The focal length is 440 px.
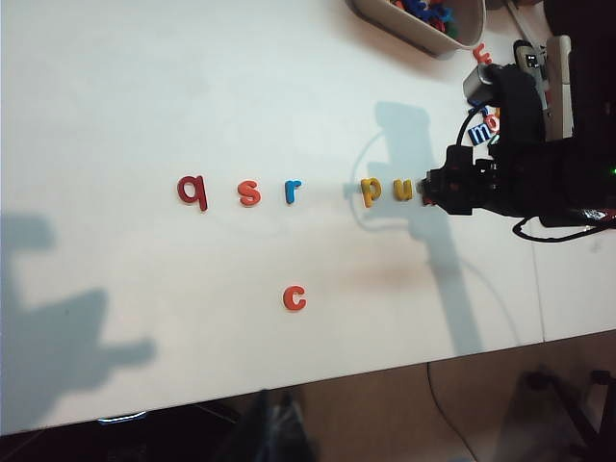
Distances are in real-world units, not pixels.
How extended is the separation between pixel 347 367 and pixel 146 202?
25.2 centimetres

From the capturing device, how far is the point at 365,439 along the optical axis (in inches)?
49.59

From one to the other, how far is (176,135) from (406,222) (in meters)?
0.271

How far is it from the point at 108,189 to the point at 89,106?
0.072m

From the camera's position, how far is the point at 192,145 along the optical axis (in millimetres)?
405

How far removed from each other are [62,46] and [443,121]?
427 millimetres

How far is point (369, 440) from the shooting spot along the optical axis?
4.146 feet

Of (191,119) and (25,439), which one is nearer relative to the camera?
(191,119)

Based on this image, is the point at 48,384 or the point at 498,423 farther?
the point at 498,423

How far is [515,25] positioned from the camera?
67.2 centimetres

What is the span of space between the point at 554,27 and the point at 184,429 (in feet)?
3.724

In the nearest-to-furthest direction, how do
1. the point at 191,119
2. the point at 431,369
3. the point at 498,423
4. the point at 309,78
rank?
the point at 191,119 < the point at 309,78 < the point at 431,369 < the point at 498,423

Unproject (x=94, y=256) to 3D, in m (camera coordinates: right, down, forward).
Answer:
(-0.178, 0.020, 0.354)

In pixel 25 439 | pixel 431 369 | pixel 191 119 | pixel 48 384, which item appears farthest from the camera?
pixel 431 369

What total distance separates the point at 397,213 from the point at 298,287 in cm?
15.5

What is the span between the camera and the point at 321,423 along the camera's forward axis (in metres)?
1.208

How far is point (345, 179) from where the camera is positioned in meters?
0.481

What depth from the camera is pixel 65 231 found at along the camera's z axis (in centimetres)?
34.6

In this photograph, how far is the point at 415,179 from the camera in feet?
1.737

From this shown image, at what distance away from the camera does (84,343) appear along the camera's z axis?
341mm

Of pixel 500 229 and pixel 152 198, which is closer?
pixel 152 198

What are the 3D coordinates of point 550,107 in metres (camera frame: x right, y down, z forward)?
(0.339, -0.181, 0.638)

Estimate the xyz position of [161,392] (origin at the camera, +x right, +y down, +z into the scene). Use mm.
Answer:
(-128, 132, 362)
